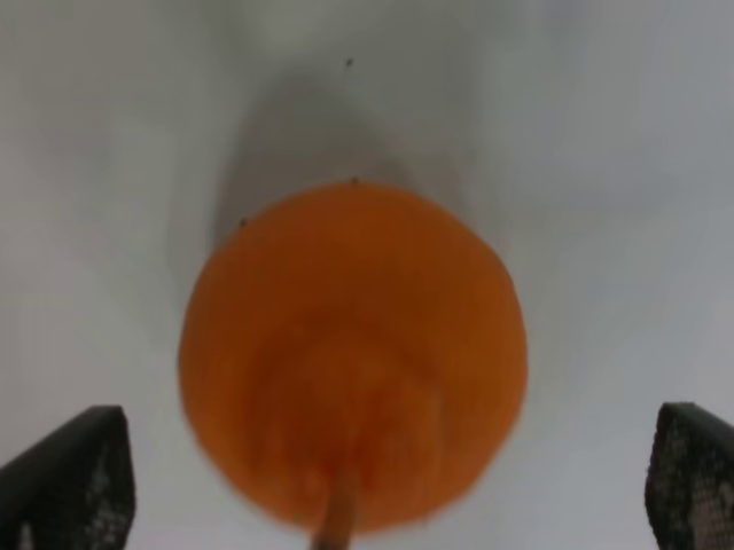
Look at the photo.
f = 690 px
Relative to the camera, the orange at (352, 358) sits at a depth of 14 centimetres.
The camera sees the spot at (179, 199) at a depth of 21 centimetres.
The distance from the camera to the spot at (298, 88) is 20 centimetres.
The camera is separated from the spot at (712, 125) by 20 centimetres.
Between the spot at (398, 328) and the spot at (127, 233), the object deeper in the scene is the spot at (127, 233).
From where the picture was taken, the spot at (686, 181) is about 20 centimetres away.
The spot at (712, 125) and the orange at (352, 358) sit about 13 centimetres from each other.
